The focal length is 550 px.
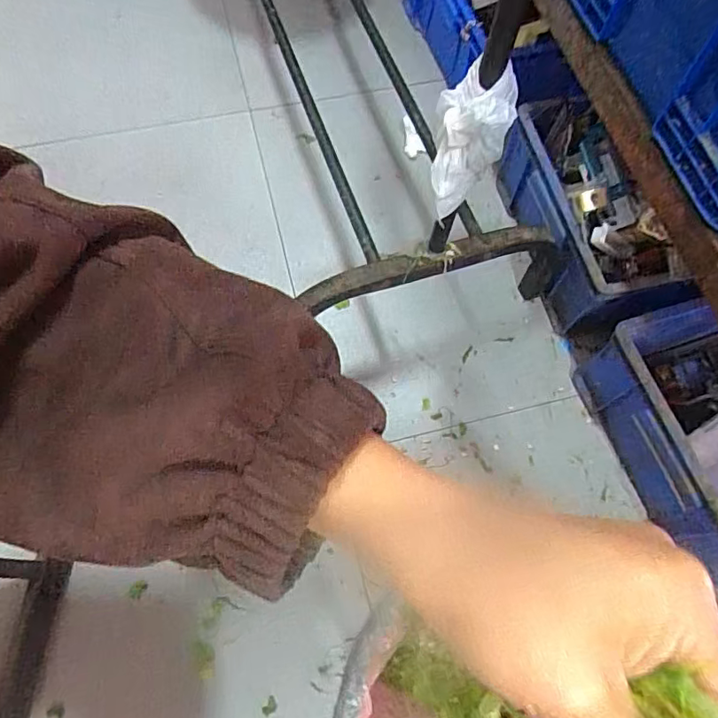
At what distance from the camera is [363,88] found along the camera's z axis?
0.934m

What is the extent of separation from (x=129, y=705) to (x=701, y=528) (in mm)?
631

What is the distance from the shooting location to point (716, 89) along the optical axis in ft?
1.484

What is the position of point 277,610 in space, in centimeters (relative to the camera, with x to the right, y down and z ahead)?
(-9.2, 28.6, 62.2)

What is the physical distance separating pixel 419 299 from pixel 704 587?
25.62 inches

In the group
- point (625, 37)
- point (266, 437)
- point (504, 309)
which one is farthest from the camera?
point (504, 309)

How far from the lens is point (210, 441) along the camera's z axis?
0.161 meters

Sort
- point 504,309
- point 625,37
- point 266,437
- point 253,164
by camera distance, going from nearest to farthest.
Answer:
point 266,437
point 625,37
point 504,309
point 253,164

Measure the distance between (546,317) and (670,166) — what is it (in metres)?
0.299

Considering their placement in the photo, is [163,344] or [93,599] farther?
[93,599]

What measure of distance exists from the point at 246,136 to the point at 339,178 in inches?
13.69

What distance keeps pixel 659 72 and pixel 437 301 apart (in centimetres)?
37.0

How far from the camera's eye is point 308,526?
0.543ft

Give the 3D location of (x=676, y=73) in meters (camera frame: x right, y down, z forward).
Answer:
(0.281, -0.253, 0.484)

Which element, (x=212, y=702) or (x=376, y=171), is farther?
(x=376, y=171)

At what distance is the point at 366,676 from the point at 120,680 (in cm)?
37.1

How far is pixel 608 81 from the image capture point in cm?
57.2

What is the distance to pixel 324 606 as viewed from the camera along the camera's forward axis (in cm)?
62.4

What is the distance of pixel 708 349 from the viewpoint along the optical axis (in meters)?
0.755

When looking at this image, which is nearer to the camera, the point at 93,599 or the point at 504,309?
the point at 93,599

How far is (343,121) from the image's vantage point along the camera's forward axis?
2.985 feet

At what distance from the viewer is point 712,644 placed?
0.142 metres

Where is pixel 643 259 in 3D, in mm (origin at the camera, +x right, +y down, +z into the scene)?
(351, -123, 676)
